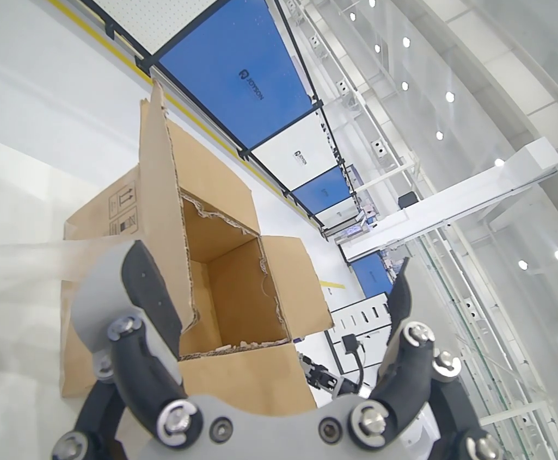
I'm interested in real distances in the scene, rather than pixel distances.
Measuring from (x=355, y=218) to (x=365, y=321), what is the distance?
2.89 m

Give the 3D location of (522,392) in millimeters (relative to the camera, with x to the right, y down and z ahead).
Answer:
(5633, 3727, 5345)

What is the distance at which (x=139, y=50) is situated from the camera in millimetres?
1952

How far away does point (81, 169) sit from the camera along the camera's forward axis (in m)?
1.12

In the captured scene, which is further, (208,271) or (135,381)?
(208,271)

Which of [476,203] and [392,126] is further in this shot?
[392,126]

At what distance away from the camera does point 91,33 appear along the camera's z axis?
1613 mm

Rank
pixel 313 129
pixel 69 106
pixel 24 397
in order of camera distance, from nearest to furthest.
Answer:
pixel 24 397, pixel 69 106, pixel 313 129

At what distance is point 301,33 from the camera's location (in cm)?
629.8

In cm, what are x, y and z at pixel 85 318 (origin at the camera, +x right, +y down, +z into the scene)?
(-6.2, 2.8, 7.8)

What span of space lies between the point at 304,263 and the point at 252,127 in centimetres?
270.2

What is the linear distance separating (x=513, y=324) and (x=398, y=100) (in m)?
5.97

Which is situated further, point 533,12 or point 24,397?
point 533,12

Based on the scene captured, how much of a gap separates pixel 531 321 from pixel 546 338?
1.630 ft

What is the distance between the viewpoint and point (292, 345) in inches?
17.88

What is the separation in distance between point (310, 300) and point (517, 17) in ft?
21.40

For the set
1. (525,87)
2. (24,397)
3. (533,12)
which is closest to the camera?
(24,397)

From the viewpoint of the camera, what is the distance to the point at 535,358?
16.925ft

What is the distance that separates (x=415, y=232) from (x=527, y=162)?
6.890ft

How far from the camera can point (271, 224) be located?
322.1 cm

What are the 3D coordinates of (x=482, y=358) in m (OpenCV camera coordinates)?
(4.889, 3.068, 5.848)

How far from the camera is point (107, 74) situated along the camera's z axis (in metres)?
1.60

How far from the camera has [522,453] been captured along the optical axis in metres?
5.18
